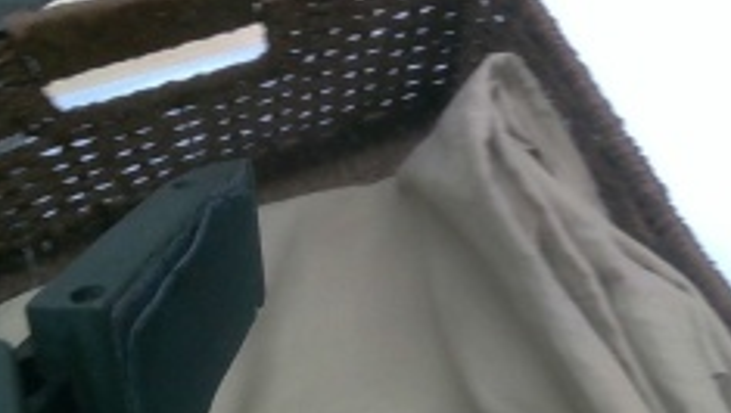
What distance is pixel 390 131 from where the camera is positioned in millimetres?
342

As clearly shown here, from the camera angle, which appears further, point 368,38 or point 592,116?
point 368,38

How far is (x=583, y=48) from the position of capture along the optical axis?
0.379 metres

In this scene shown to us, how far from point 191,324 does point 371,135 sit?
0.862 ft

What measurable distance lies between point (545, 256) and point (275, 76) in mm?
143

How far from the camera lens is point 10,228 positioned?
30.3cm

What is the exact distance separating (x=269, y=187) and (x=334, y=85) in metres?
0.059

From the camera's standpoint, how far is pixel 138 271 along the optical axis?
0.076 metres

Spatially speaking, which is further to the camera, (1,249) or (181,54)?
(181,54)

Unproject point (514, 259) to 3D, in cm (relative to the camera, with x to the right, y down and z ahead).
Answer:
(4.6, 1.6, 20.5)

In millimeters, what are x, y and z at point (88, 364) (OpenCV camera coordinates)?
(-27, 15, 71)

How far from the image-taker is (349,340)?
0.267 metres

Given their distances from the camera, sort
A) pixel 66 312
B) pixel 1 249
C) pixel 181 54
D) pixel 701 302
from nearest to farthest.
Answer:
pixel 66 312 → pixel 701 302 → pixel 1 249 → pixel 181 54

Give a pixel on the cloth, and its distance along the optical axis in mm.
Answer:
(499, 296), 225 mm

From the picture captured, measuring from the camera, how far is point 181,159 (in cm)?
31.2

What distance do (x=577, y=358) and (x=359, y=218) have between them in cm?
12.9

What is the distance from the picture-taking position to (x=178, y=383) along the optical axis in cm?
8.2

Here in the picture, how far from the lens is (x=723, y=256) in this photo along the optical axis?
1.014ft
